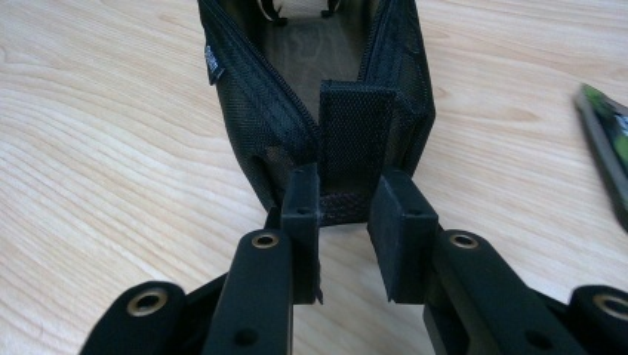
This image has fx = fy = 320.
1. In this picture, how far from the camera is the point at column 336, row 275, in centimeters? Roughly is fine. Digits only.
14
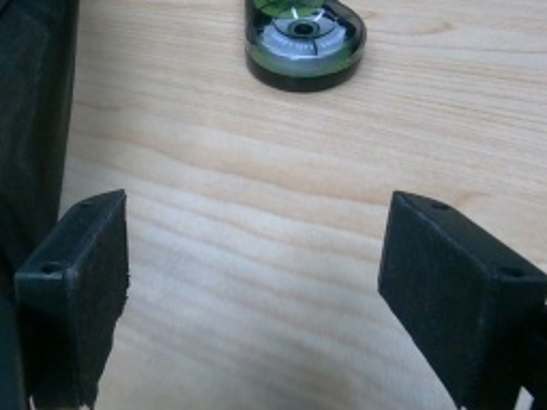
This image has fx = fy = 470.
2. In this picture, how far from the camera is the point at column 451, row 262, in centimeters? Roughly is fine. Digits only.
8
